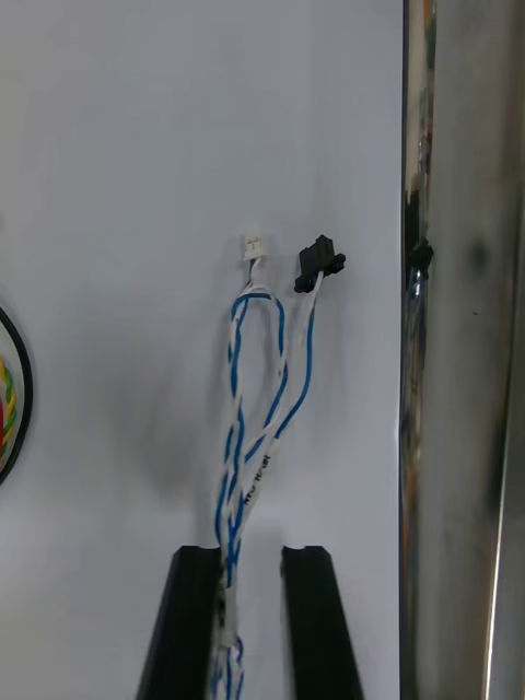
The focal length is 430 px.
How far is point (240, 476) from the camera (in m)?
0.120
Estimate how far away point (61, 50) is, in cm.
9.5
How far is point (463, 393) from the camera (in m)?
0.105
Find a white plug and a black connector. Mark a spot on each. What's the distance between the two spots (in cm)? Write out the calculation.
White plug: pixel (254, 244), depth ≈ 10.7 cm
Black connector: pixel (322, 256), depth ≈ 10.3 cm
Gap across the image ≈ 1.7 cm
Depth gap = 10.7 - 10.3 = 0.4 cm
Straight-line distance = √(gap across the image² + depth gap²) = √(1.7² + 0.4²) = 1.7 cm
